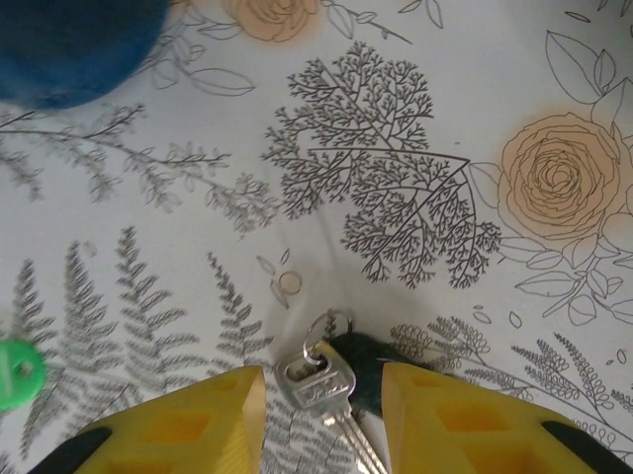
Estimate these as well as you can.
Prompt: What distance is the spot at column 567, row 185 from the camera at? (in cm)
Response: approx. 11.8 centimetres

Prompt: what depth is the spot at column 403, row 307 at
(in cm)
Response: approx. 12.3 centimetres

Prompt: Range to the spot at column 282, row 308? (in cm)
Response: approx. 12.5 centimetres

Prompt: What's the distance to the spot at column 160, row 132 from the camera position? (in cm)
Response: approx. 12.5 centimetres

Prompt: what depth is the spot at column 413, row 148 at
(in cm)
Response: approx. 12.1 centimetres

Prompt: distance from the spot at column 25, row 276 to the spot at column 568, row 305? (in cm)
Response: approx. 17.8 centimetres

